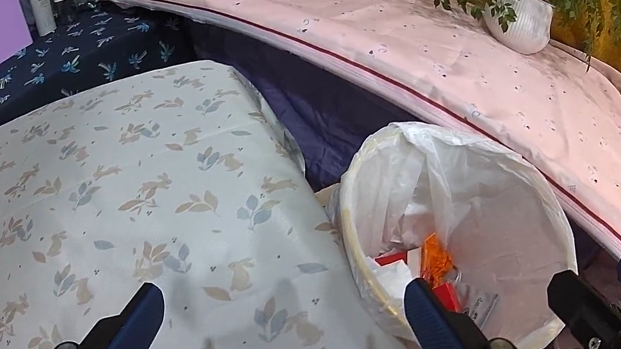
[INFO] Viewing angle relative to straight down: 43°
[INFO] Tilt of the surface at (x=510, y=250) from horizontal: 85°
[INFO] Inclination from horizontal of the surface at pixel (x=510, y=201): 85°
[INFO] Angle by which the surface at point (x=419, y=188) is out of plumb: 2°
